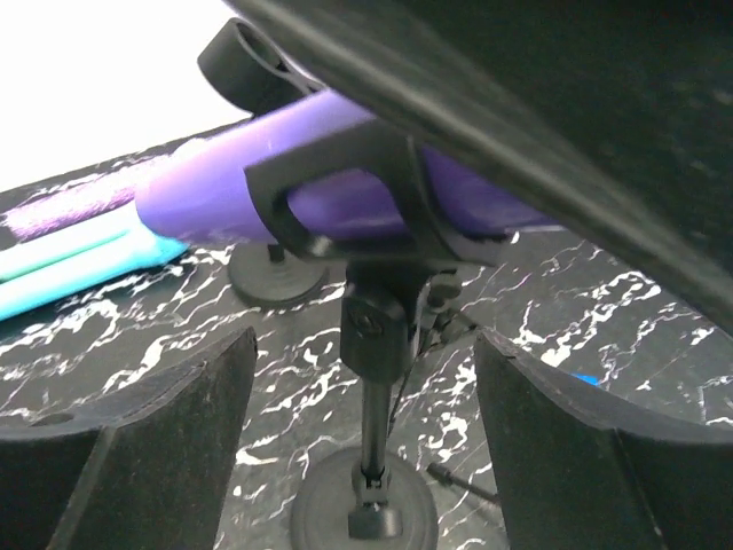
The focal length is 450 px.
From the end effector fingertips to the purple microphone @ (197, 203) it is 3 inches.
